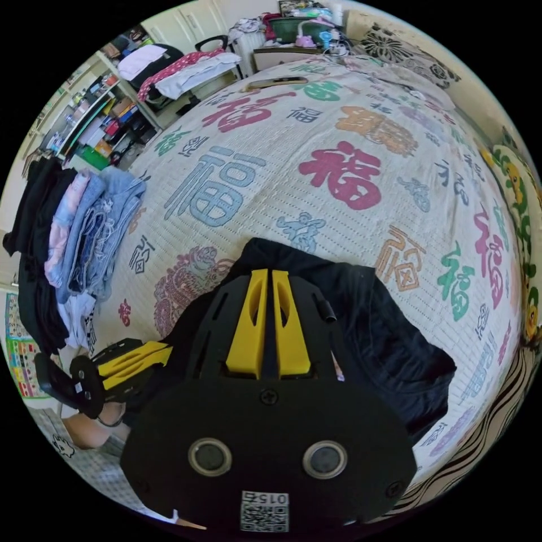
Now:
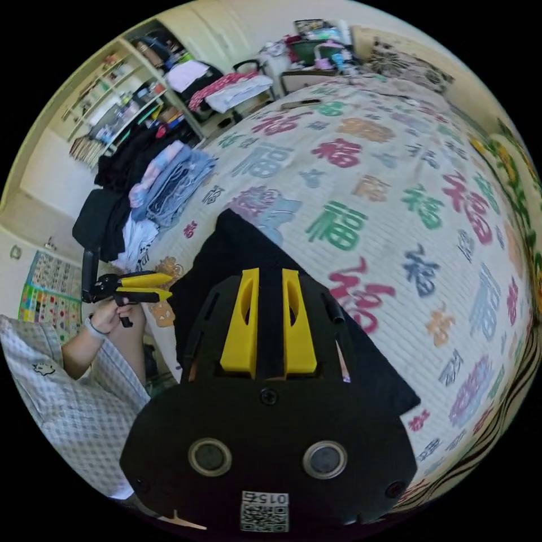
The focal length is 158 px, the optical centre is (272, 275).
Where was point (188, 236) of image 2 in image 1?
[125, 322]
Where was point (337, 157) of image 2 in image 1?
[346, 184]
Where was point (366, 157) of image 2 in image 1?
[390, 187]
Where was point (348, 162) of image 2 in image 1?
[365, 198]
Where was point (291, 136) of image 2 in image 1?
[261, 134]
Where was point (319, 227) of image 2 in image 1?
hidden
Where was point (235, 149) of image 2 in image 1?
[174, 158]
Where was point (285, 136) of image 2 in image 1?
[252, 134]
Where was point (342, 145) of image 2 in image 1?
[352, 158]
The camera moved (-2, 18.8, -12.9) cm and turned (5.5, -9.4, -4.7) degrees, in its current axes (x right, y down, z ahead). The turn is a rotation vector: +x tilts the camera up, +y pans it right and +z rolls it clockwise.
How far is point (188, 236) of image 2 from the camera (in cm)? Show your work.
In image 1: (125, 322)
Lens distortion: too large to triangulate
Estimated depth ≈ 37.1 cm
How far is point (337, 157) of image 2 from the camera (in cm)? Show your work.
In image 1: (346, 184)
Lens distortion: too large to triangulate
Estimated depth ≈ 30.0 cm
